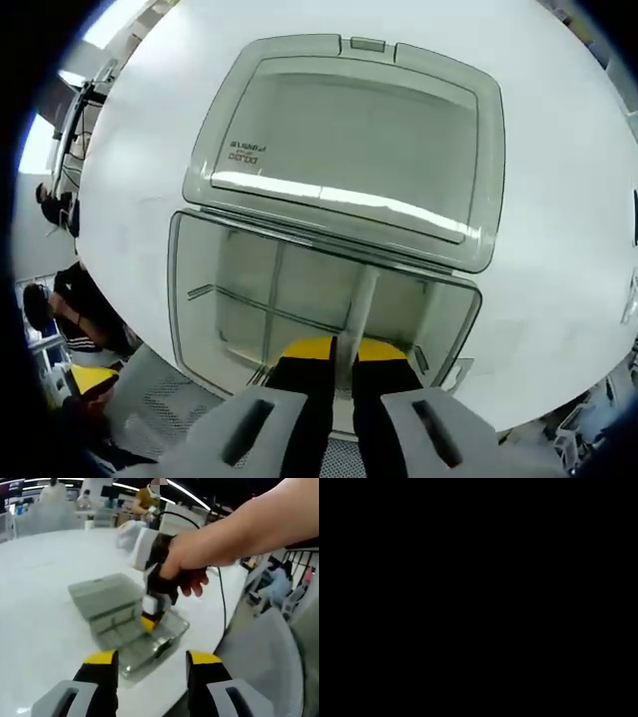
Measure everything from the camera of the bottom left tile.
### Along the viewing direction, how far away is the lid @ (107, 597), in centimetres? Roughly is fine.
29 cm

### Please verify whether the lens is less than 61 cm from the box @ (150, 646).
yes

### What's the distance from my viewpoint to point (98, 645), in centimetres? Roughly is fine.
22 cm

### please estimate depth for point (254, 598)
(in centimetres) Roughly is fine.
242 cm

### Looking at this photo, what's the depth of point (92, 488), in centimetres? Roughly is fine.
268 cm

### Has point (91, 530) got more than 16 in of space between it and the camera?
yes

